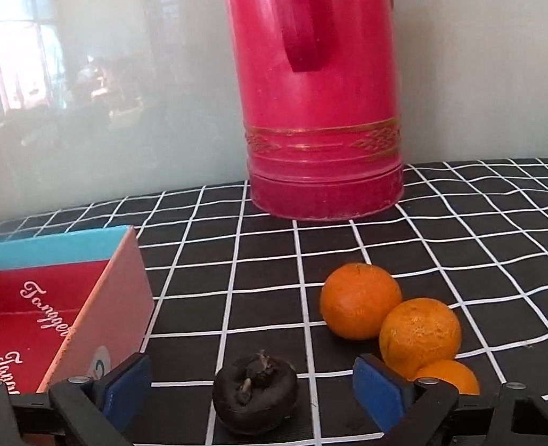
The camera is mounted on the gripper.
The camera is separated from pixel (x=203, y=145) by 45.0 cm.
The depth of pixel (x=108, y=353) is 16.2 cm.
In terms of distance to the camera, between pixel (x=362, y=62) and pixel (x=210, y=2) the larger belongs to pixel (x=210, y=2).
